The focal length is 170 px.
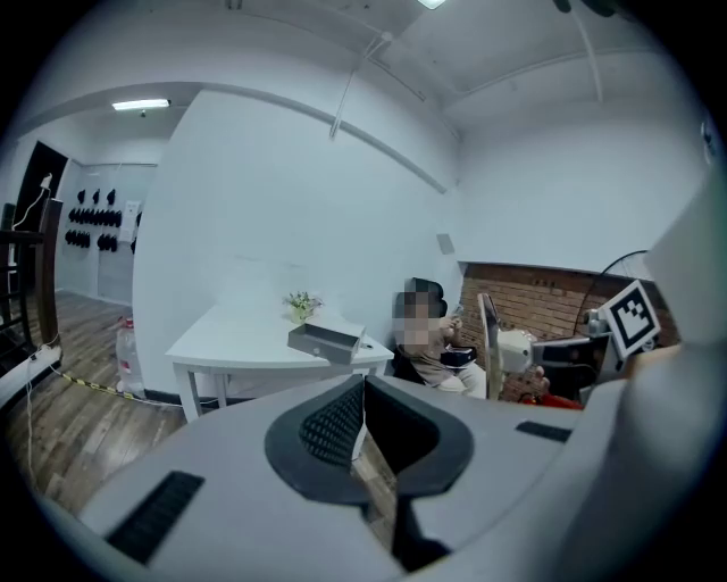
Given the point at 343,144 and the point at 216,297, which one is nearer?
the point at 216,297

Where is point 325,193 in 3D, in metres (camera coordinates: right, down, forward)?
(-0.256, -0.656, 1.048)

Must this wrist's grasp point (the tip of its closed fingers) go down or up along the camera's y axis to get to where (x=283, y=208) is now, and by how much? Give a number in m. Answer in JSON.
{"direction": "up", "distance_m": 0.560}

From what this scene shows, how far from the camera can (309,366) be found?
538 mm

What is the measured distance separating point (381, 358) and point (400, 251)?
1.004m

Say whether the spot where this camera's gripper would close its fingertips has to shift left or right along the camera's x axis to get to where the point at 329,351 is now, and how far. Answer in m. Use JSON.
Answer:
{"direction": "left", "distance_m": 0.122}

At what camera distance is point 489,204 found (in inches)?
54.25

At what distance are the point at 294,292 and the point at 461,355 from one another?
3.817ft

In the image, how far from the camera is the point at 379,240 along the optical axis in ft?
4.325

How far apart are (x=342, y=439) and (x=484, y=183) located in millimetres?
2213

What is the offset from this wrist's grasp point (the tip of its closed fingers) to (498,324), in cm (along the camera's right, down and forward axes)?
(18.8, -0.5, 10.1)

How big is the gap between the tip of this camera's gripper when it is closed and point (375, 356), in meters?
0.613

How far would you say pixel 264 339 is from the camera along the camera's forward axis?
1.947 ft

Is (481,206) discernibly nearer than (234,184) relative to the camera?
No

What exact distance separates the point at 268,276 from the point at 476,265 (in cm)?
189.7

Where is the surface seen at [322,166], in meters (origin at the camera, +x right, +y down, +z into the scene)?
(-0.282, -0.849, 0.999)

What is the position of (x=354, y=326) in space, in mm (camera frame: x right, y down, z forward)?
(-39, 161, 766)

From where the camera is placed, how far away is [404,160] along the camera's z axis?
51.14 inches

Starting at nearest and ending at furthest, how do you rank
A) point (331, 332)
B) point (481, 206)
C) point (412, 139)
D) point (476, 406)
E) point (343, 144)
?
point (476, 406) < point (331, 332) < point (343, 144) < point (412, 139) < point (481, 206)

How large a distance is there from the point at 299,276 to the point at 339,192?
64.3 centimetres

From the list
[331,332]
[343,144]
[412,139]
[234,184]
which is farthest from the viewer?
[412,139]

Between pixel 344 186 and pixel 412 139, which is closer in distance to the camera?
pixel 344 186

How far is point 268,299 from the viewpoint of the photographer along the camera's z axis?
0.975 m

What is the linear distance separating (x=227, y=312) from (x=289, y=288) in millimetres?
386

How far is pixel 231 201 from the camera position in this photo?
2.539 feet

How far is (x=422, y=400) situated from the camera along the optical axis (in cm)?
7.3

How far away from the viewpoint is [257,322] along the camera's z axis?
2.415 feet
